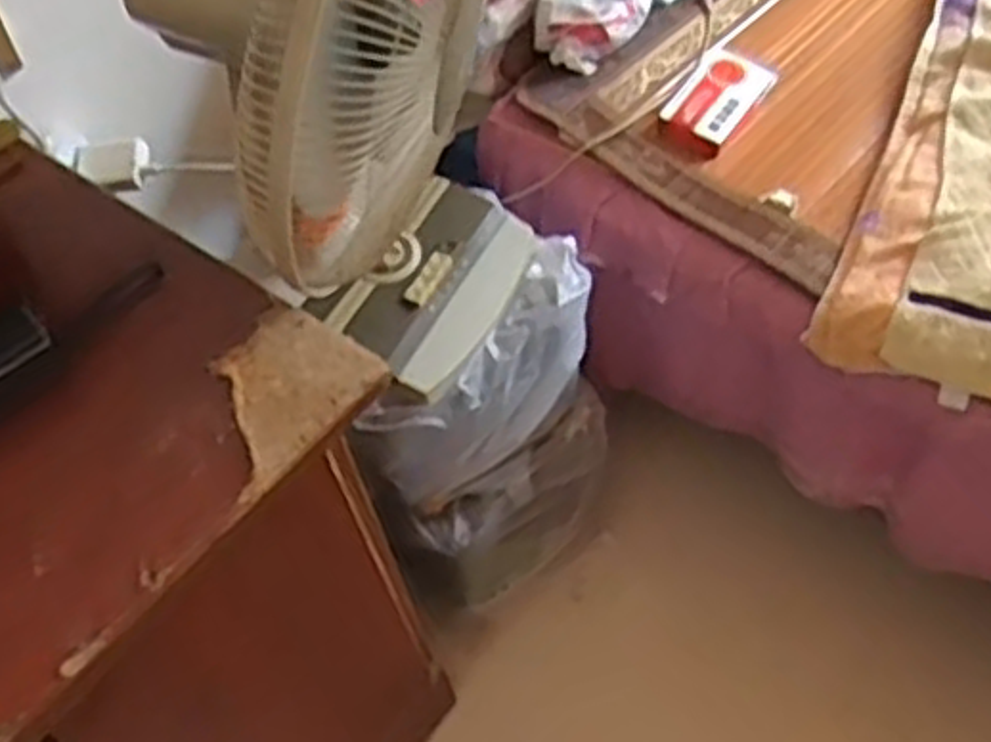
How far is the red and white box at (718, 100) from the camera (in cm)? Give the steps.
Edges: (748, 58), (685, 136)
Actual size ≈ 11.9 cm
Apparent size = √((748 − 685)² + (136 − 58)²) = 100 px
Focal length ≈ 1170 px
Distance from the camera = focal length × actual size ÷ apparent size = 1170 × 11.9 ÷ 100 = 139.2 cm
